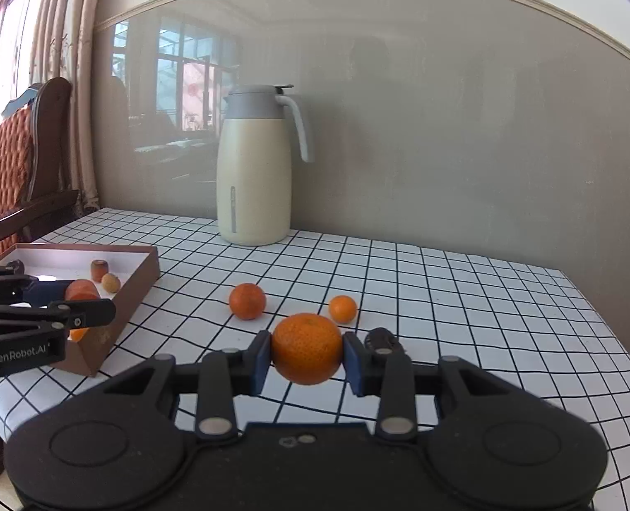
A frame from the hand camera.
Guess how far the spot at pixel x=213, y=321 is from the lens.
32.5 centimeters
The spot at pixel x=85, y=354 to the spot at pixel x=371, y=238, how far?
51.3 centimeters
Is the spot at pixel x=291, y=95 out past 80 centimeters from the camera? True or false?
false
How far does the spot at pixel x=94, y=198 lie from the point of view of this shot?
70.9 centimeters
